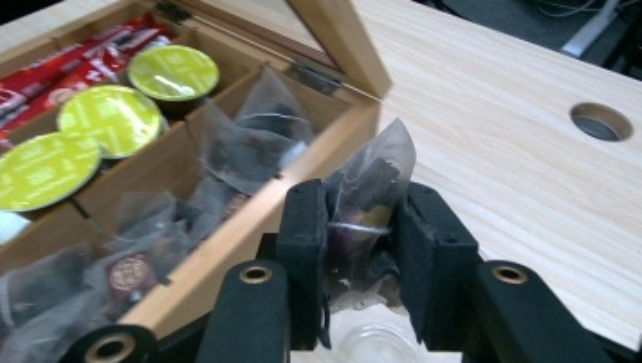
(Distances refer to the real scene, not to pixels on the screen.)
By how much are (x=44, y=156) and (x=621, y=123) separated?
1.392 ft

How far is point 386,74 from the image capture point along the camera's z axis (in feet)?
0.73

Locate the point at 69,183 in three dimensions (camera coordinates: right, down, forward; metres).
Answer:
(-0.117, 0.001, 0.183)

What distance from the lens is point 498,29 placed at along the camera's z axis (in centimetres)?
162.3

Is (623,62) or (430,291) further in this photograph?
(623,62)

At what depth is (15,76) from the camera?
23.6cm

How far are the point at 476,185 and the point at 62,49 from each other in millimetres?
314

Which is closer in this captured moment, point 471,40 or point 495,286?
point 495,286

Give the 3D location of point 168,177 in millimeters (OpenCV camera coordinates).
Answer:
(-88, -2, 227)

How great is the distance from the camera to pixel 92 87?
0.24 m

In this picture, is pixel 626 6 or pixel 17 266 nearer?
pixel 17 266

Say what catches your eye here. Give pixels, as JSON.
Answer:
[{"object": "clear tea bag", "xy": [363, 214]}, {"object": "small glass cup", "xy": [379, 358]}]

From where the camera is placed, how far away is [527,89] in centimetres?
36.2

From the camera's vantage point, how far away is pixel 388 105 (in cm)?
34.5

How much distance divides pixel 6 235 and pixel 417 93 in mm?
314

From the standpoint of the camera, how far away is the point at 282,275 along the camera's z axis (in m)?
0.07

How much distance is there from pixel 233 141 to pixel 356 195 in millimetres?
140

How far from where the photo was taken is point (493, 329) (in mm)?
61
